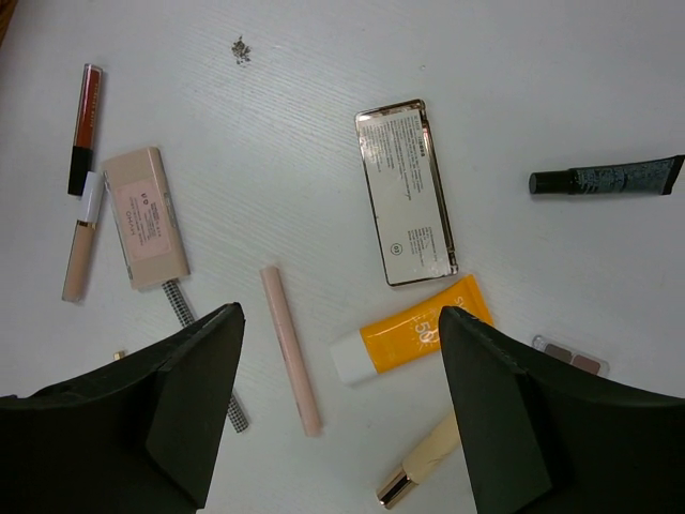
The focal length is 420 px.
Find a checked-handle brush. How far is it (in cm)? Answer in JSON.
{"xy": [182, 305], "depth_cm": 32.5}
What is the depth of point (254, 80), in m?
0.321
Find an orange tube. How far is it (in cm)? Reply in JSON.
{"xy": [412, 334], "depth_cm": 29.4}
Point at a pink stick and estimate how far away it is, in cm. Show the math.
Pixel: (290, 348)
Edges: (267, 266), (315, 436)
Size in pixels = √((315 - 267)² + (436 - 266)²) = 177 px
Real size ≈ 13.1 cm
Depth = focal length · real size / size in pixels = 420 · 13.1 / 177 = 31.1 cm
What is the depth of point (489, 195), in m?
0.303
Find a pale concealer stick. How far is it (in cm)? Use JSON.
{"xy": [82, 238], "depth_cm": 32.8}
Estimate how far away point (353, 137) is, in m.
0.313
